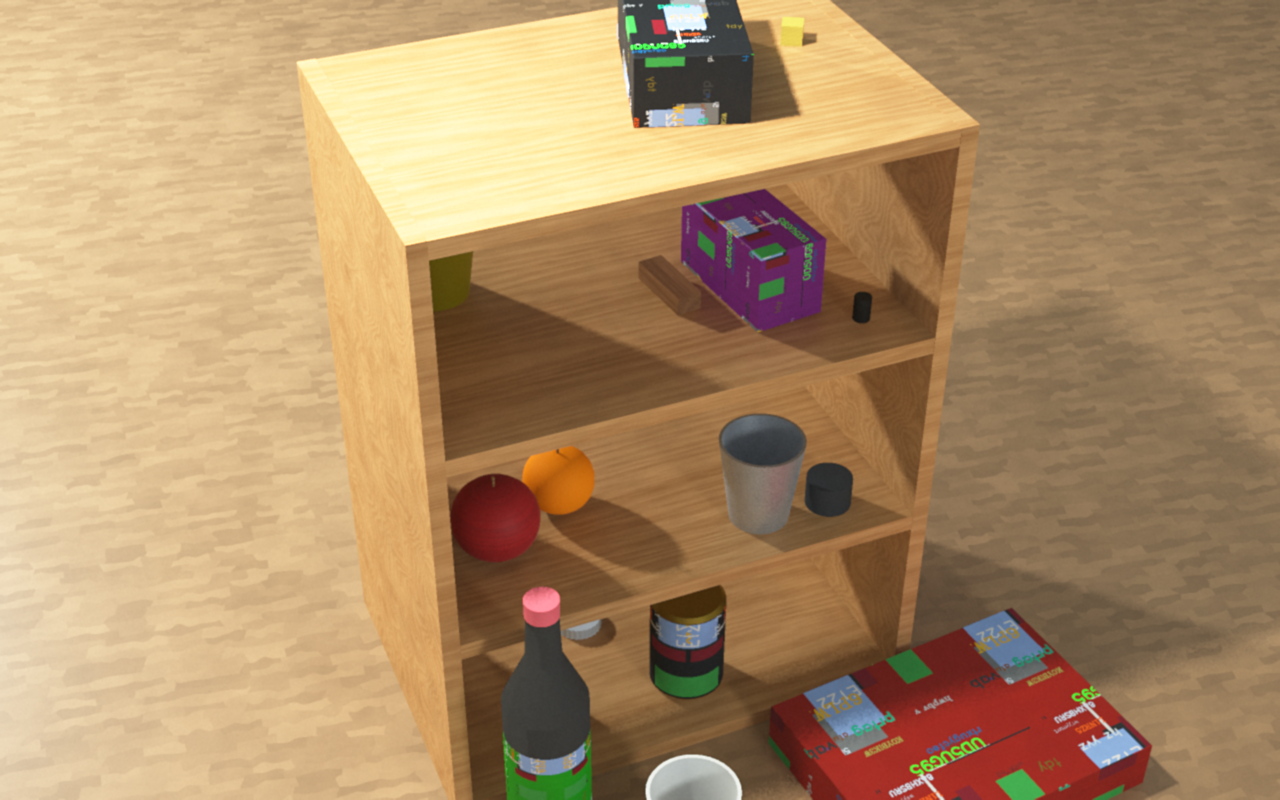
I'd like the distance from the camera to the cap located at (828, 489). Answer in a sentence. It's about 5.3 ft away.
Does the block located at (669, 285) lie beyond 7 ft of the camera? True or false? false
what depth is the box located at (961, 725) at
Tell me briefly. About 5.4 ft from the camera.
